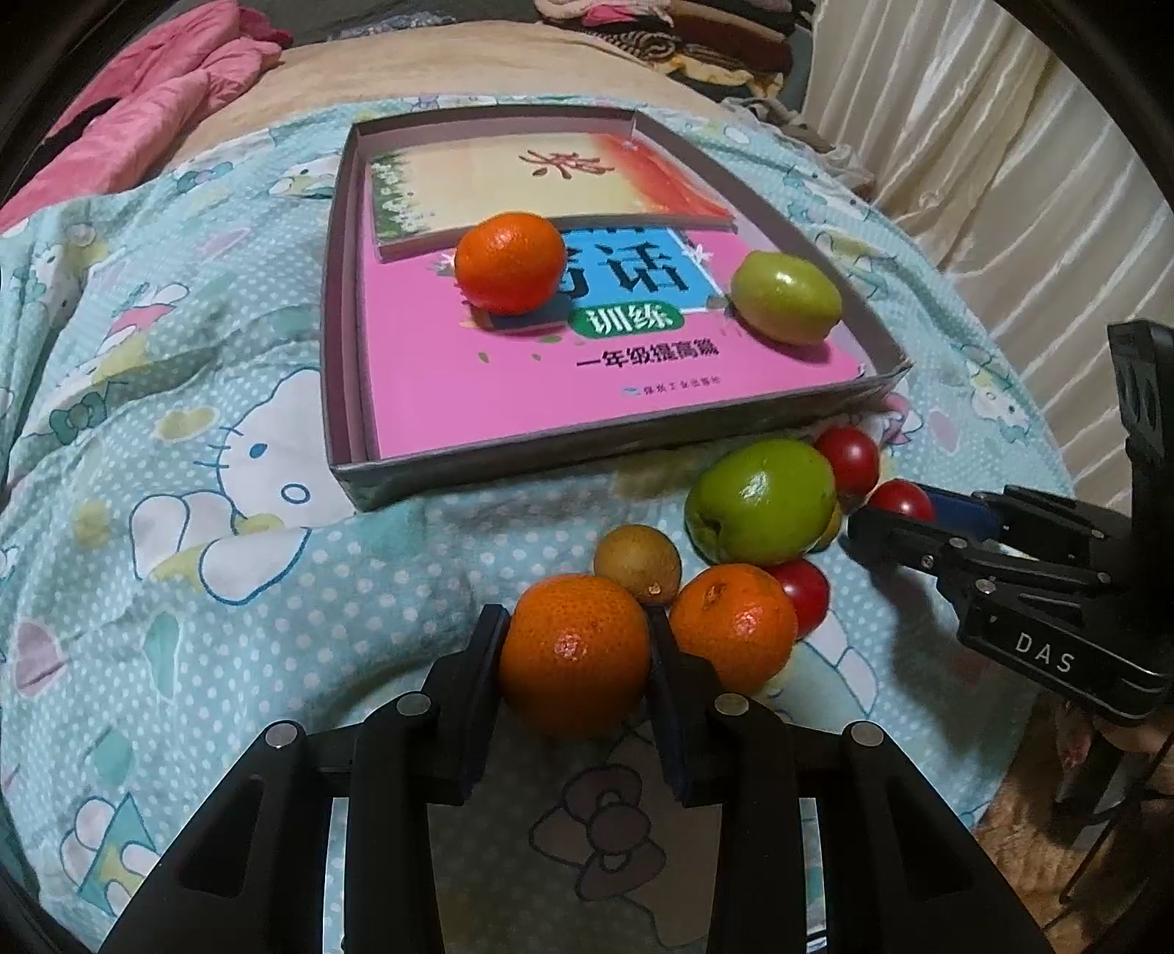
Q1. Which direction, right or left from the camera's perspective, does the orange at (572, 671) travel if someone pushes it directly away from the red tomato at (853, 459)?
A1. left

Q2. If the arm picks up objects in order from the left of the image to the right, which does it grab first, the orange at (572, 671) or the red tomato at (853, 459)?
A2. the orange

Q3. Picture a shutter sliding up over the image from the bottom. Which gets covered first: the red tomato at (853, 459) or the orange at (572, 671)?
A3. the orange

